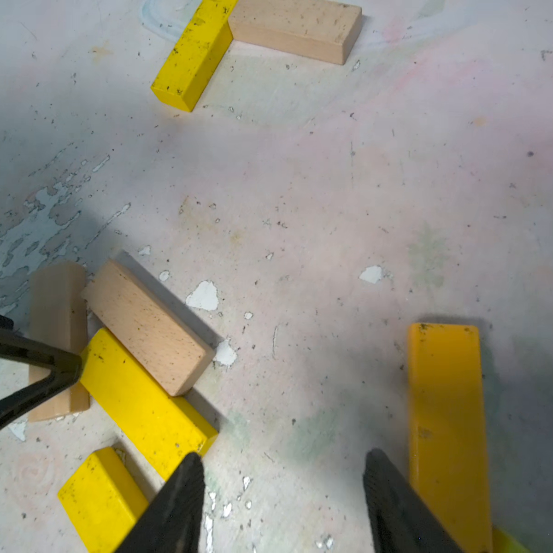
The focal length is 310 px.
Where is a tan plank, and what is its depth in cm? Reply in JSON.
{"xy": [159, 340], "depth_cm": 17.7}
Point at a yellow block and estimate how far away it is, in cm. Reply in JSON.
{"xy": [159, 421], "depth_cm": 16.5}
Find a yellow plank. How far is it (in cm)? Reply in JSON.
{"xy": [104, 503], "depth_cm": 16.1}
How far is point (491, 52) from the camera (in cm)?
19.2
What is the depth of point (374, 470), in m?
0.084
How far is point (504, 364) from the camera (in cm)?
15.2
